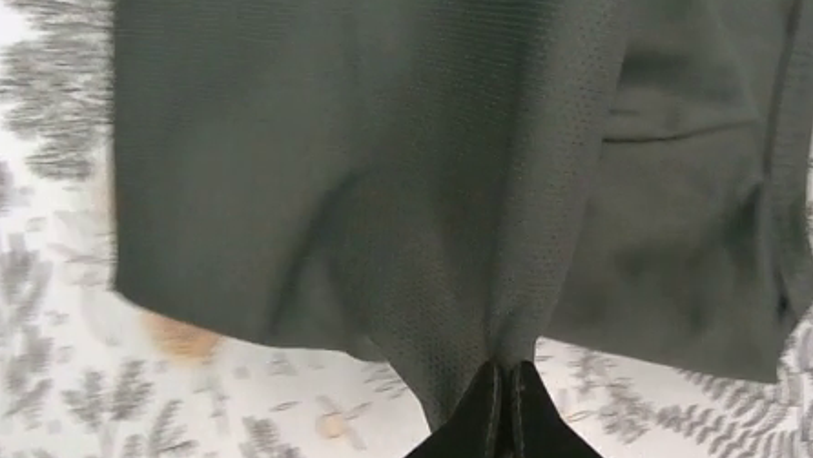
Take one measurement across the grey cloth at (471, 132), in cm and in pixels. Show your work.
Physical size ~ 22.6 cm
Opposite edges: (115, 132), (810, 132)
Size in pixels = 810 - 115 = 695 px
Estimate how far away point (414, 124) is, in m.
0.206
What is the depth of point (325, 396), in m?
0.255
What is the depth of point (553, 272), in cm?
15.1
